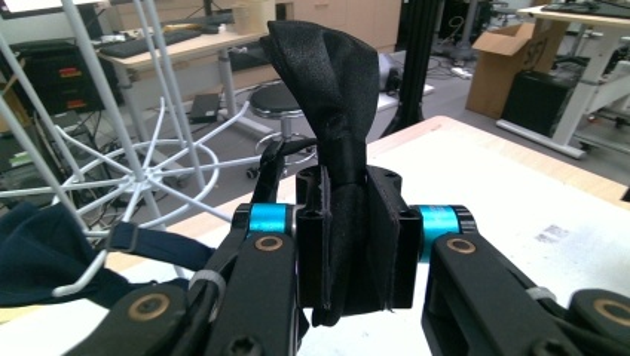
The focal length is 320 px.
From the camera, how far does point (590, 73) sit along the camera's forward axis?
164.3 centimetres

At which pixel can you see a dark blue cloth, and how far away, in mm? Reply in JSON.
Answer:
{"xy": [37, 257], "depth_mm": 150}

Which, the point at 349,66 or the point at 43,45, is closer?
the point at 349,66

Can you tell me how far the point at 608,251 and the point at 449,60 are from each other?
3282 millimetres

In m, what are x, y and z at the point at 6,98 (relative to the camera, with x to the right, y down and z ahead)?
(-1.773, -0.456, 1.843)

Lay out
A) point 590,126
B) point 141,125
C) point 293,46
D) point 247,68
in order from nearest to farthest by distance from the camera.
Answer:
1. point 293,46
2. point 141,125
3. point 590,126
4. point 247,68

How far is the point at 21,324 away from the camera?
0.346m

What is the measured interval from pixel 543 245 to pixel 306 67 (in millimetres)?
476

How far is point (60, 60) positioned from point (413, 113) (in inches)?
88.32

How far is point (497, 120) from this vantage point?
214.7 cm

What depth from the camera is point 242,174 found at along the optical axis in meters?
1.734

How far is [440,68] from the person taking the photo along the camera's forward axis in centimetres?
306.2

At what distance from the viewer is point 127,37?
1.395m

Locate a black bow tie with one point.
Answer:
(338,89)

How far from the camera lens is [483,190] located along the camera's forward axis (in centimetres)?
52.8

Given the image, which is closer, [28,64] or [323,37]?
[323,37]

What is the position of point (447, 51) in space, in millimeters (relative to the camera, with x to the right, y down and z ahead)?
(1371, -1313, 3318)

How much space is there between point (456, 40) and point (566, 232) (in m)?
3.467

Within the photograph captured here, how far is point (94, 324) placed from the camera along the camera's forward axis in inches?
13.58
